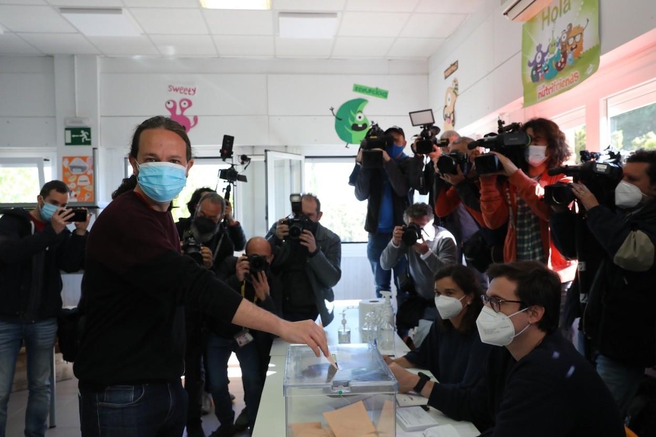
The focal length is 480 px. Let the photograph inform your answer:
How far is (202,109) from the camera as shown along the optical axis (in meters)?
5.86

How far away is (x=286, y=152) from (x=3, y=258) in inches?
144

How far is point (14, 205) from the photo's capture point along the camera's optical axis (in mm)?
3654

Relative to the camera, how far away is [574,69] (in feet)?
9.78

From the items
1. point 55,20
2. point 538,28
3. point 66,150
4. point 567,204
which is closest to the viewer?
point 567,204

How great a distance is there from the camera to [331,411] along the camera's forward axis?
139 centimetres

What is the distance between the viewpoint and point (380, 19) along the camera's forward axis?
4766 mm

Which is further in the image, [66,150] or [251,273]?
[66,150]

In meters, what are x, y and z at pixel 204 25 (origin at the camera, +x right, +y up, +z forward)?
(-1.24, 1.93, 4.83)

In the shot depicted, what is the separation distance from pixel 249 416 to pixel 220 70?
431 cm

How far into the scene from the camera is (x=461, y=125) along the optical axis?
4996 millimetres

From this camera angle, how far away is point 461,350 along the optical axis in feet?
6.49

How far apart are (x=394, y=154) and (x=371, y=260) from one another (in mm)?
854

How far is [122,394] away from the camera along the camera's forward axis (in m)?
1.10

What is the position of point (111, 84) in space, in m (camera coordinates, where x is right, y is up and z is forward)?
(-2.58, 1.60, 5.76)

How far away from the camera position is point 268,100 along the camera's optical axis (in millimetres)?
5910

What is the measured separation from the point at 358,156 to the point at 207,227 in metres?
1.16

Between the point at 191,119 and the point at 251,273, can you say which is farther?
the point at 191,119

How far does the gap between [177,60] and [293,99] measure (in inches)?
57.5

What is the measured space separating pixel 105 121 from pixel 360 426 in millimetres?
5502

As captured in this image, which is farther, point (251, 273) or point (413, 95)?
point (413, 95)

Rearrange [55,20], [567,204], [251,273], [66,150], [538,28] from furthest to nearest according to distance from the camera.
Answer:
[66,150] > [55,20] > [538,28] > [251,273] > [567,204]

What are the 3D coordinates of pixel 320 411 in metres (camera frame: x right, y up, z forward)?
(-0.02, -0.56, 1.40)
